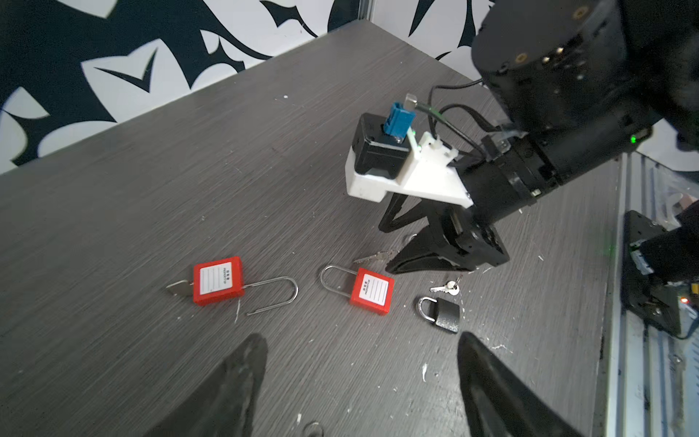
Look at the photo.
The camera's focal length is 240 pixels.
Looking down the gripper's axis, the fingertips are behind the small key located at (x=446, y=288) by 0.180 meters.
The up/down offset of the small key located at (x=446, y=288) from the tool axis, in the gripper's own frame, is 0.144 meters down.
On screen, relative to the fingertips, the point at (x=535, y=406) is lower.
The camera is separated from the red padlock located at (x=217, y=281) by 0.262 meters.
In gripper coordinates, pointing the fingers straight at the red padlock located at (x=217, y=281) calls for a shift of 0.149 meters to the left and 0.095 meters down.
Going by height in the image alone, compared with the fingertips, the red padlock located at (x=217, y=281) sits higher.
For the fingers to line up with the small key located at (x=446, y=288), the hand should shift 0.119 meters to the right.
